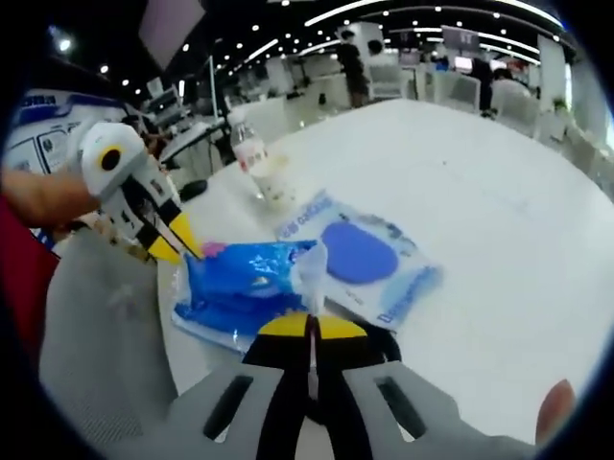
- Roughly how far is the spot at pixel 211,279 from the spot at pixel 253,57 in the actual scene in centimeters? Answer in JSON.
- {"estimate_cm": 549.6}
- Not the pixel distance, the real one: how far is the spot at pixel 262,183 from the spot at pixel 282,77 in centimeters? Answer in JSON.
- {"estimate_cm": 536.9}
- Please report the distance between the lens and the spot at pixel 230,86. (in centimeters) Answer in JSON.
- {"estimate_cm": 373.2}
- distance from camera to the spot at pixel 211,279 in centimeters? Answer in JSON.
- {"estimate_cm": 16.5}
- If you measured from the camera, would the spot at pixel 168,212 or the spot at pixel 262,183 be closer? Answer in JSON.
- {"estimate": "spot at pixel 168,212"}
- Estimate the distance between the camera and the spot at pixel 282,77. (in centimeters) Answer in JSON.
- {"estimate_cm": 411.9}
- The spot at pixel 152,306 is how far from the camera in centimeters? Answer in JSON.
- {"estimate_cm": 25.1}
